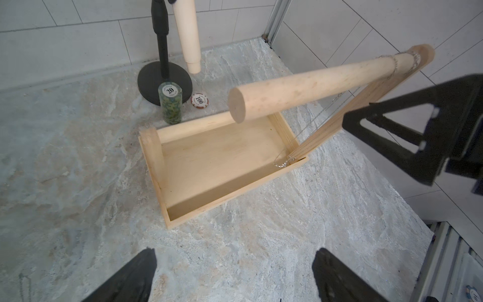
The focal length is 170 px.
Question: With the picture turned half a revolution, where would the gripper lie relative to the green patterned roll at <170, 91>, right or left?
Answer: left

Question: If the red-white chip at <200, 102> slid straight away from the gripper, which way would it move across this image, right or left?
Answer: left

